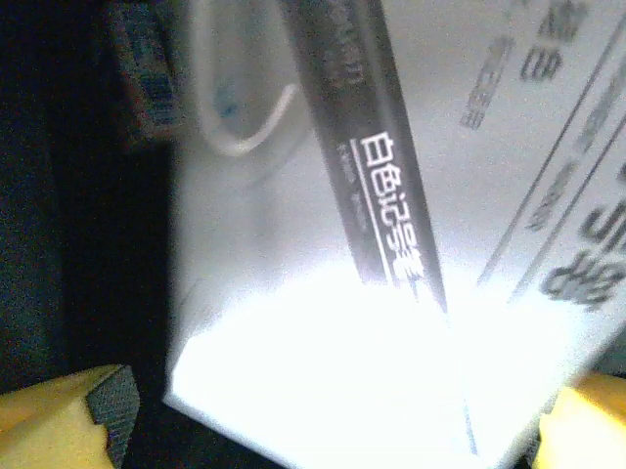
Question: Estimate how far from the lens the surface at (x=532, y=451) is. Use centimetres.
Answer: about 8.3 centimetres

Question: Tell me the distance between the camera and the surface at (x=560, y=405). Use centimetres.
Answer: about 7.4 centimetres

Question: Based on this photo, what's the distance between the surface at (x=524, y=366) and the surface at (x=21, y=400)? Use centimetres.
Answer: about 9.5 centimetres

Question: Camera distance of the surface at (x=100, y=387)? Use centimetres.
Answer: about 8.0 centimetres

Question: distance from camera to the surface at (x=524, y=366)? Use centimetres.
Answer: about 6.8 centimetres

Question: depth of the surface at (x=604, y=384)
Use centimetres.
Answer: about 7.3 centimetres

